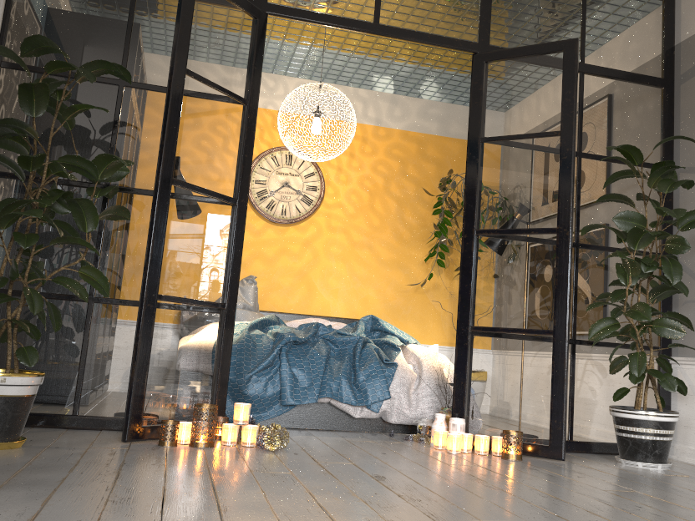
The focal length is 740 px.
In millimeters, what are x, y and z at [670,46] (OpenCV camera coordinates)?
(2119, -1405, 4722)

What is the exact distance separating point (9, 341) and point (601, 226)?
293 centimetres

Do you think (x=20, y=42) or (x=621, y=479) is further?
(x=20, y=42)

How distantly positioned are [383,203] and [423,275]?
78 centimetres

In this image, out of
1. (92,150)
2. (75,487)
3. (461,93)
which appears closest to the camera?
(75,487)

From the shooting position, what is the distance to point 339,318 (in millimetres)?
6674

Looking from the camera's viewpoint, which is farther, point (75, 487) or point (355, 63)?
point (355, 63)

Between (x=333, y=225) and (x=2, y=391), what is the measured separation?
4174 millimetres

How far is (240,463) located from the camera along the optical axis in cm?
304

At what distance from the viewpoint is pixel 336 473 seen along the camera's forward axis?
2.96 metres

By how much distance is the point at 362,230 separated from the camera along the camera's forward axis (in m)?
6.90

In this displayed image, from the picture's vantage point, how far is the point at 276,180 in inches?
265

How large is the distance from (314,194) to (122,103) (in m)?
3.01

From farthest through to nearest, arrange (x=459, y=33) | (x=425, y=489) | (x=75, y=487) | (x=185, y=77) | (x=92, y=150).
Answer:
(x=459, y=33)
(x=92, y=150)
(x=185, y=77)
(x=425, y=489)
(x=75, y=487)

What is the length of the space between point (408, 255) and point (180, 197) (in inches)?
145

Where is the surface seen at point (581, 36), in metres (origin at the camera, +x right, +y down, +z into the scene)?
(1.49, -1.42, 4.59)

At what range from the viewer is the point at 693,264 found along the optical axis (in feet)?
14.3

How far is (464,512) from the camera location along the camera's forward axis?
2.40 meters

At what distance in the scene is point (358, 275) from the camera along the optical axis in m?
6.85

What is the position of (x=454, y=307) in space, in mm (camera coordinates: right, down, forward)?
(1024, 448, 7033)

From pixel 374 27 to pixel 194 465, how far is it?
2.65 meters

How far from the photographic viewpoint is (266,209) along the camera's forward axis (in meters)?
6.67
